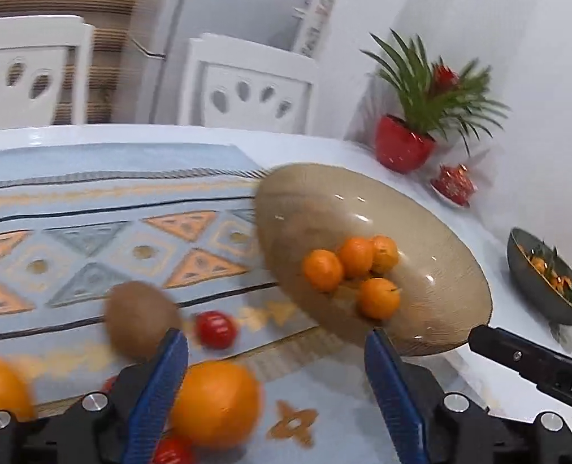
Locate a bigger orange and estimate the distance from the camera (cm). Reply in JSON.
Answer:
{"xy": [217, 412], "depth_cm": 16.9}

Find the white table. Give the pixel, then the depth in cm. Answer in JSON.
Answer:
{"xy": [489, 226], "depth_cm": 78.8}

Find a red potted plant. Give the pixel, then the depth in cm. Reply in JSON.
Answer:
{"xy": [410, 141], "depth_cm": 76.3}

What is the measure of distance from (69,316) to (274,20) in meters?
1.219

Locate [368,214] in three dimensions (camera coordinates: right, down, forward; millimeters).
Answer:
(108, -24, 448)

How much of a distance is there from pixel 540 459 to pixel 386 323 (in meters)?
0.303

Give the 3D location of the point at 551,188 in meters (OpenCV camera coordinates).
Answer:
(0.626, -0.111, 0.646)

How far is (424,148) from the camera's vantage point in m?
0.772

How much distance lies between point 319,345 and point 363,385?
0.170 feet

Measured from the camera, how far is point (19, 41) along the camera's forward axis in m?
0.433

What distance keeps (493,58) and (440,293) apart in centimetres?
70.5

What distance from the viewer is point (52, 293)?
229mm

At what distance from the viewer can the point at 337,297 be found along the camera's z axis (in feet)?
1.161

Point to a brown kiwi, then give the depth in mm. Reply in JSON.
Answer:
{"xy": [139, 320], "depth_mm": 202}

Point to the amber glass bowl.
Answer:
(438, 271)

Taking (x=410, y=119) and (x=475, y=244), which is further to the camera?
(x=410, y=119)

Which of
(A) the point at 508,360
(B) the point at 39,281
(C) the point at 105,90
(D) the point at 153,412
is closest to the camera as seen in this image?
(D) the point at 153,412

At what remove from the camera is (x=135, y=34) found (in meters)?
1.145

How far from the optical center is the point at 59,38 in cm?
48.6

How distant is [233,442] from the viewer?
0.574ft

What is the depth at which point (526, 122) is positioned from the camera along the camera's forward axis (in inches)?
26.45

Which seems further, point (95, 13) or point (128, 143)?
point (95, 13)
